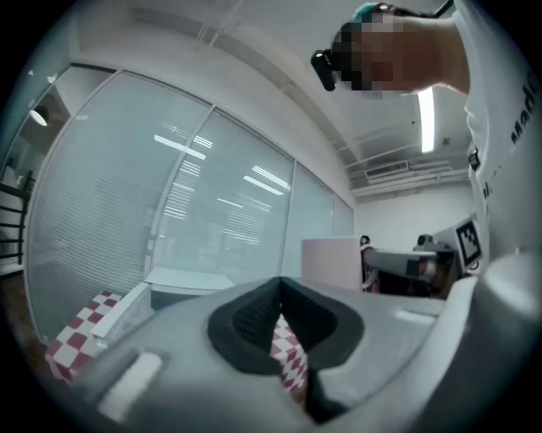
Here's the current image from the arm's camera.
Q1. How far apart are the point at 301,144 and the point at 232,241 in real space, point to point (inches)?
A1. 70.5 inches.

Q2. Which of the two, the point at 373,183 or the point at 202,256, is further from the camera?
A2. The point at 373,183.

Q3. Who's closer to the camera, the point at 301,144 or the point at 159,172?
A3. The point at 159,172.

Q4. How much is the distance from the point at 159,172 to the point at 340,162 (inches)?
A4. 132.0 inches.

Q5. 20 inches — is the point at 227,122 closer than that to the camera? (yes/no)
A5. No.

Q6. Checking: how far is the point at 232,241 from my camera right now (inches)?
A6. 43.2 inches.

